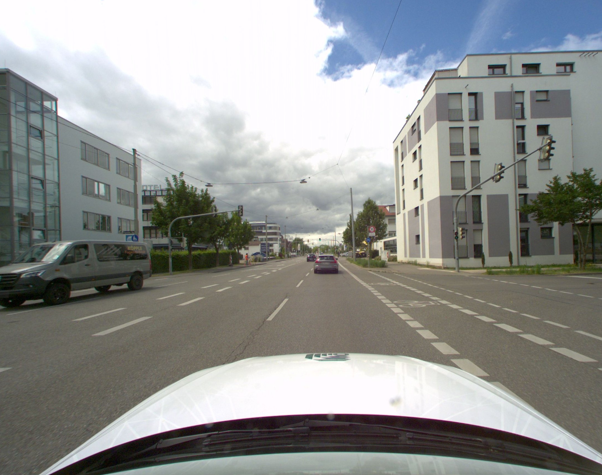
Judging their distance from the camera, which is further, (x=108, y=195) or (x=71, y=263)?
(x=108, y=195)

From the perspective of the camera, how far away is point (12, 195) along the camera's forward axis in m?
19.7

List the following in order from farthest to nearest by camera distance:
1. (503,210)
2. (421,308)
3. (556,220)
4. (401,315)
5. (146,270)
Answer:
(503,210), (556,220), (146,270), (421,308), (401,315)

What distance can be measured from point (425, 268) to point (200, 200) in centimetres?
2360

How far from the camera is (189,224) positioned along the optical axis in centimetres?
2967

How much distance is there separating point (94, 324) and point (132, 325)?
942 mm

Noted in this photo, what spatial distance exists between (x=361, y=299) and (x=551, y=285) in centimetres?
818

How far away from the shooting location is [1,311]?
9.24 meters

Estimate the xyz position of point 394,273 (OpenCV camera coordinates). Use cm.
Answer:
(680, 256, 1869)

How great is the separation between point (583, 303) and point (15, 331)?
13.8 m

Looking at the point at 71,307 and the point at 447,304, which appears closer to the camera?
the point at 447,304

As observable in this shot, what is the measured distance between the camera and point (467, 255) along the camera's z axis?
832 inches

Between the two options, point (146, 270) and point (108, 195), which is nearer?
point (146, 270)

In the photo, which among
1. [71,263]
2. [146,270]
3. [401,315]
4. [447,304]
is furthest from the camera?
[146,270]

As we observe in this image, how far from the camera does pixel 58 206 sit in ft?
75.0

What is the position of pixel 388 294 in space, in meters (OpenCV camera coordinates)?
(3.14, 2.00, 9.12)

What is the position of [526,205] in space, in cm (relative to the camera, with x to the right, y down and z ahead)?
(1573, -217, 1744)

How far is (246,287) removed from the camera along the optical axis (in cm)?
1223

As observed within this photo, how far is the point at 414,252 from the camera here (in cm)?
2752

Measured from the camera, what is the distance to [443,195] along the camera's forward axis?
2149cm

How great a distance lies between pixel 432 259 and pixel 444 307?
18.3 meters

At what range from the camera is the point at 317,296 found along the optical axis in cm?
921

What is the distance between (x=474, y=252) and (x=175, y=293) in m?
21.8
